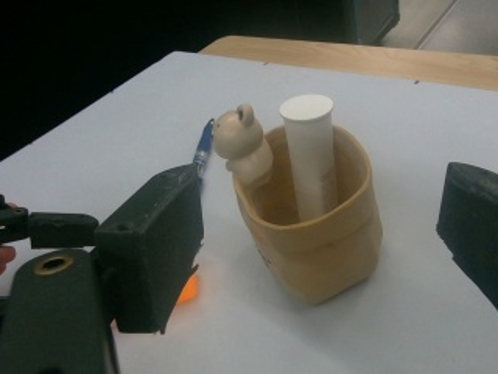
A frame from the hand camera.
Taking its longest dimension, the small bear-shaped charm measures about 1.5 inches.
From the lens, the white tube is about 6.3 inches away.
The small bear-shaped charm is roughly 0.9 inches across.
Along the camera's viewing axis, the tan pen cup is 6.1 inches out.
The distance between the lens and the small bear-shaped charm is 6.5 inches.
